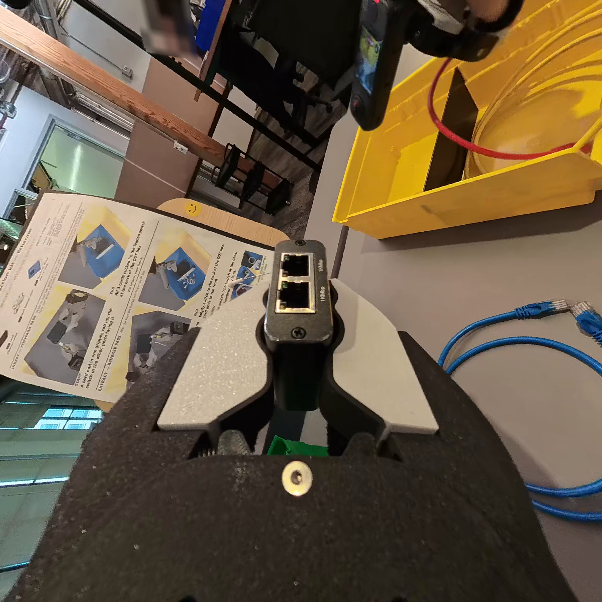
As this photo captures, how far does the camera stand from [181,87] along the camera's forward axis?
11.064 feet

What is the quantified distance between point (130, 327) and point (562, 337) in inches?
20.10

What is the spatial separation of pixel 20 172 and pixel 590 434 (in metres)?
4.507

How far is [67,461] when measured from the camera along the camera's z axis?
169.48 inches

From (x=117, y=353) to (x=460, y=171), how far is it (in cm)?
55.1

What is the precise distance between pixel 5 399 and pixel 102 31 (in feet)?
21.197

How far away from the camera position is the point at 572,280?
0.793ft

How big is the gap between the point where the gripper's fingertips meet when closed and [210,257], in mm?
306

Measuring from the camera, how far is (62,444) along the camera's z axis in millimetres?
4523

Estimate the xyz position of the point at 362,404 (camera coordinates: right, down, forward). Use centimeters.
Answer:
(1.6, 2.8, 6.7)

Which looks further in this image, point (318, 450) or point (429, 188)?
point (318, 450)

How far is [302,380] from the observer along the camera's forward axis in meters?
0.093

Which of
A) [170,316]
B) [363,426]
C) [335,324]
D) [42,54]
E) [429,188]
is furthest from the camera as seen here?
[42,54]

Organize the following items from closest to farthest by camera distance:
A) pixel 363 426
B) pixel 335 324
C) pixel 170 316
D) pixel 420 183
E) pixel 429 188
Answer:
pixel 363 426, pixel 335 324, pixel 429 188, pixel 170 316, pixel 420 183

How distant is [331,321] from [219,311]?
4.6 centimetres

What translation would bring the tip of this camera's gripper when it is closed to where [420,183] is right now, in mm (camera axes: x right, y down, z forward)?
(201, -189, 279)

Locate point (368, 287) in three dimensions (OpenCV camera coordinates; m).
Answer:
(0.121, -0.024, 0.452)

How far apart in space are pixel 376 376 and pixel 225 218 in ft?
1.344

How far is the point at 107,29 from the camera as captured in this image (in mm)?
3746

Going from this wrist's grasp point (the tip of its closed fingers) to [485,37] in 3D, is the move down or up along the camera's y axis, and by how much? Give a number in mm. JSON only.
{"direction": "up", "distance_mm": 231}

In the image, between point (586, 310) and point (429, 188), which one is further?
point (429, 188)

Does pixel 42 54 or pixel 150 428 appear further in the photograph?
pixel 42 54

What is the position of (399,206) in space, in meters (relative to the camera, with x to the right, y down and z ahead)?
(0.126, -0.121, 0.323)

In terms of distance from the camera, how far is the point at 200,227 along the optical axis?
16.04 inches

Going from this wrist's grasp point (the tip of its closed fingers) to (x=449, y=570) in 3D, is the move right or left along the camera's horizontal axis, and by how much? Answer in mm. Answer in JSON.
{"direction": "right", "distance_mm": 24}

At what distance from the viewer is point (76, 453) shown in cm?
440.2

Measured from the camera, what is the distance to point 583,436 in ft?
0.687
